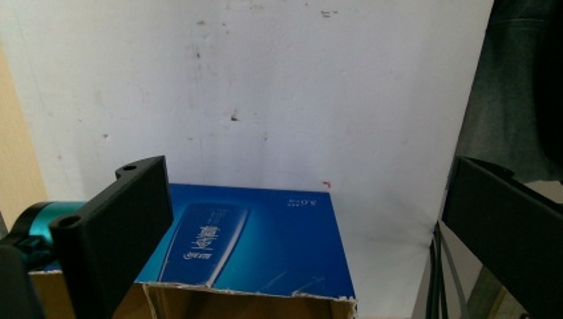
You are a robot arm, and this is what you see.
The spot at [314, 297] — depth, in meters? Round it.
Estimated at 0.20 meters.

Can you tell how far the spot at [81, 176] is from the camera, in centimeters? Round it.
It's roughly 36 centimeters from the lens.

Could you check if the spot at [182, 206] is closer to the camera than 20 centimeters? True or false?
false

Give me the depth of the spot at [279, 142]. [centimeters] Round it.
Somewhere near 34 centimeters.

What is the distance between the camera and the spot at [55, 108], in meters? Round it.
It's about 0.33 meters away.

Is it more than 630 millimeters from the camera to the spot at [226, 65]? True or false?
false

